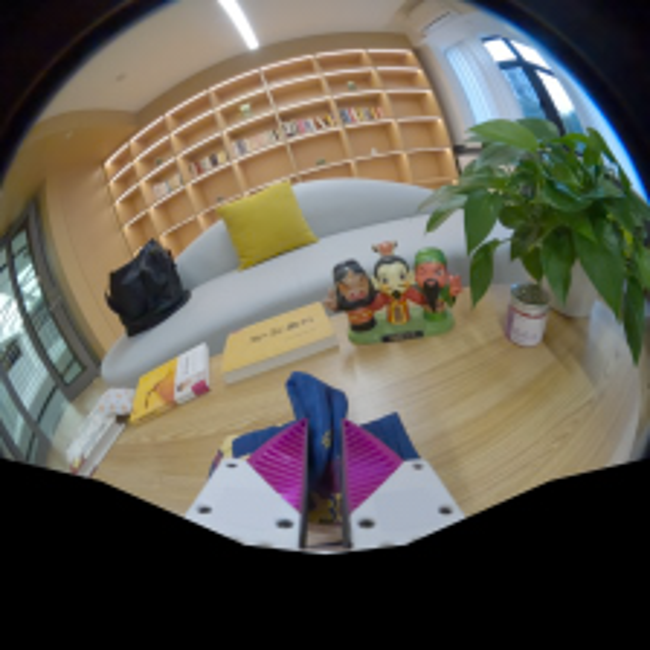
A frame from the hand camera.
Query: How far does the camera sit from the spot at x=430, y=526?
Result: 5.5 cm.
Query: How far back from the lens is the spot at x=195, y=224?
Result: 245.8 cm.
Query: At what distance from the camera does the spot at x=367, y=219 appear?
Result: 124.8 cm.
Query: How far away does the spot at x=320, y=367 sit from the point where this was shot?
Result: 38.5 cm.
